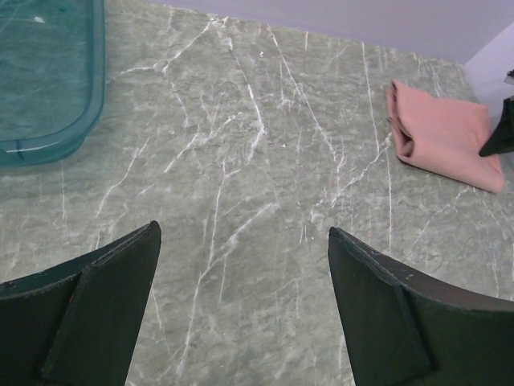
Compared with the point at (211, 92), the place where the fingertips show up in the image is lower.
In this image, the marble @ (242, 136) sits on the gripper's left.
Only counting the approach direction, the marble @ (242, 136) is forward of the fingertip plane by 304 mm.
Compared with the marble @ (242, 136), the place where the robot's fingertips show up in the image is lower.
